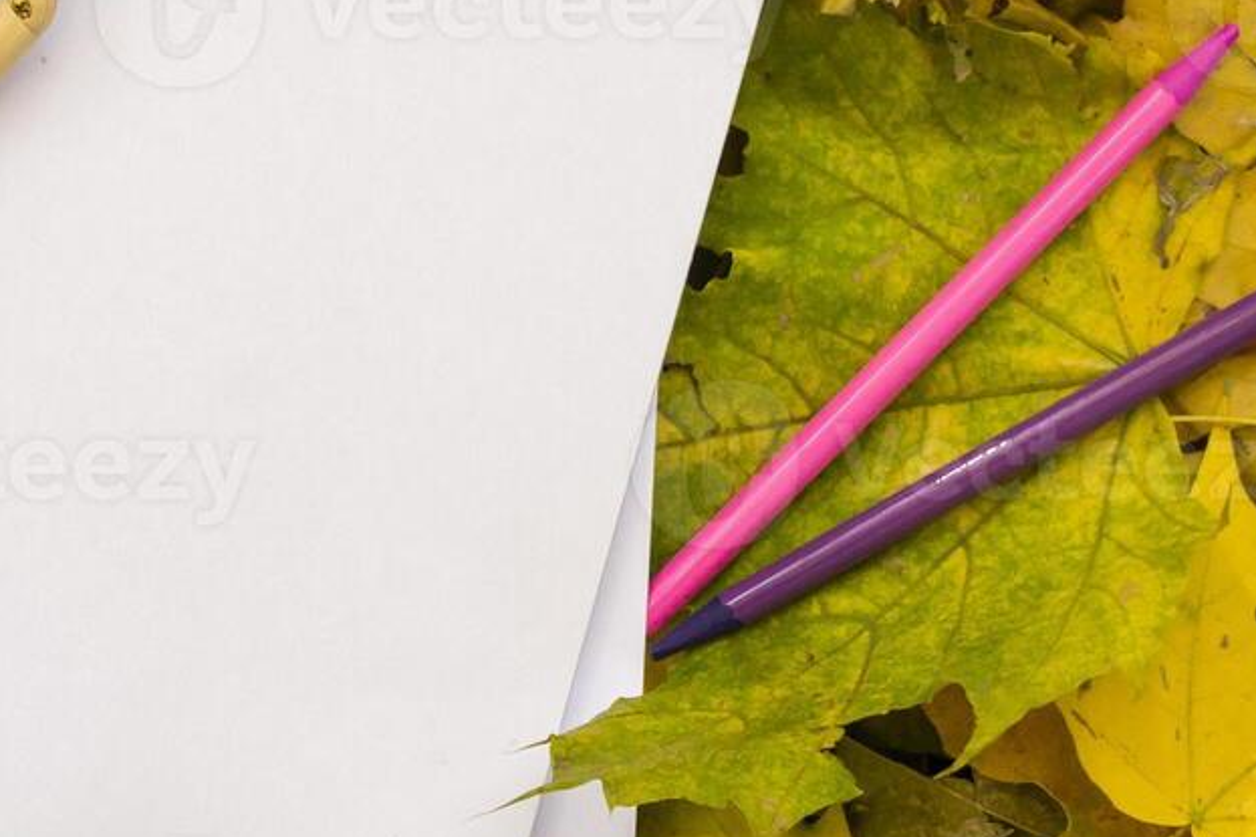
What would a ruler say the pink marker pen @ (928, 333) is, lengthwise?
a. 147 millimetres
b. 208 millimetres
a. 147 millimetres
What's the pink marker pen @ (928, 333)'s width?
7 millimetres
Any idea how far the pink marker pen @ (928, 333) is from the green maple leaf @ (799, 327)?
a. 95 millimetres
b. 11 millimetres
c. 47 millimetres
d. 23 millimetres
d. 23 millimetres
